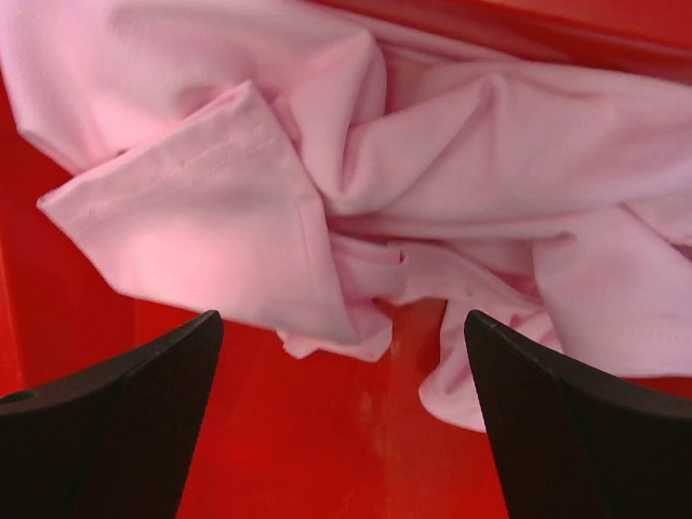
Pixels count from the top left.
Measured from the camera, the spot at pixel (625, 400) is 72 mm away.
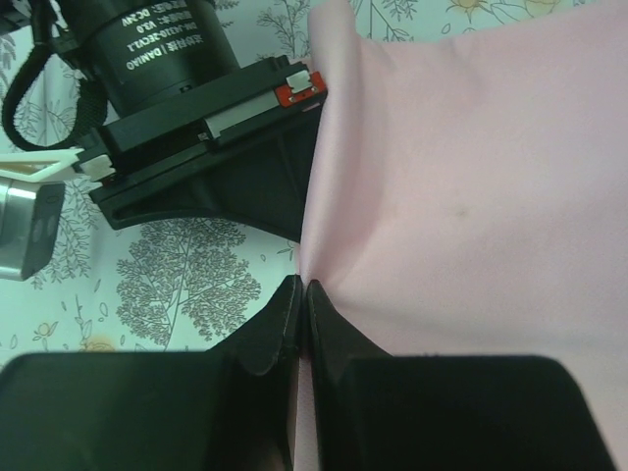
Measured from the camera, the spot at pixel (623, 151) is 183 mm away.
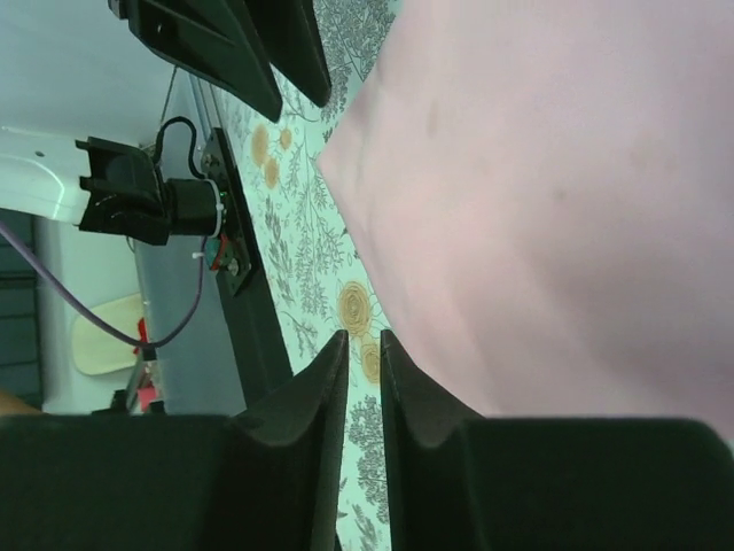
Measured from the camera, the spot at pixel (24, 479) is 31 mm away.
